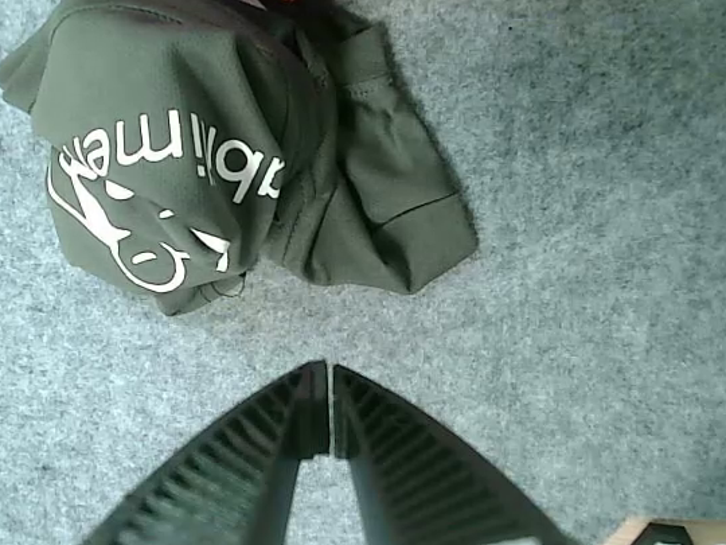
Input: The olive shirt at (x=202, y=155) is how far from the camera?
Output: Approximately 7 in
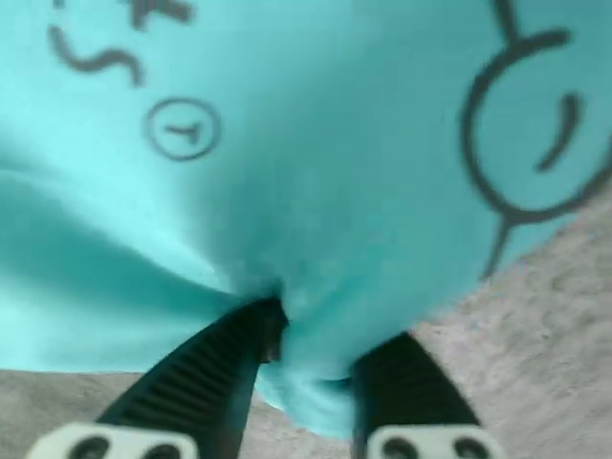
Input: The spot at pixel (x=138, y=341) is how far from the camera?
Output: Approximately 5 in
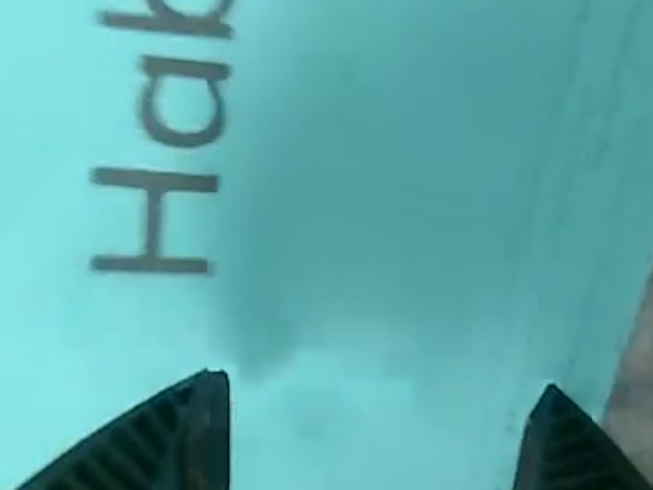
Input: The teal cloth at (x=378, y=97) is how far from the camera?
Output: Approximately 5 in
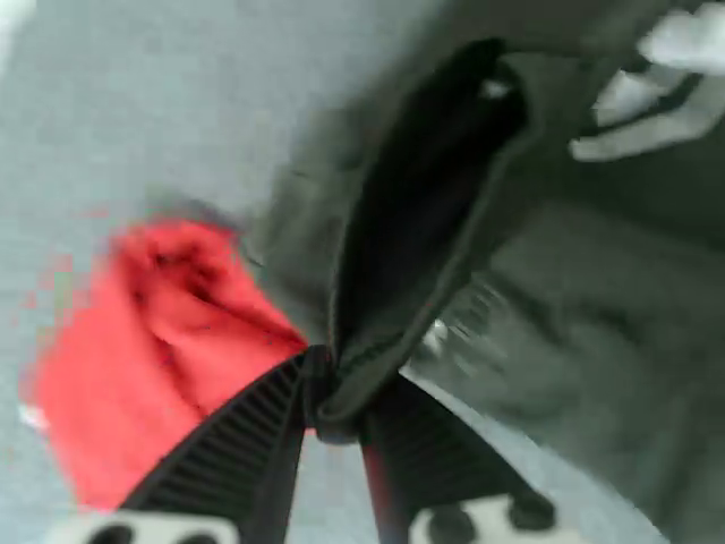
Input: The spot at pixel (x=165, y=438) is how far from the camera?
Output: Approximately 10 in
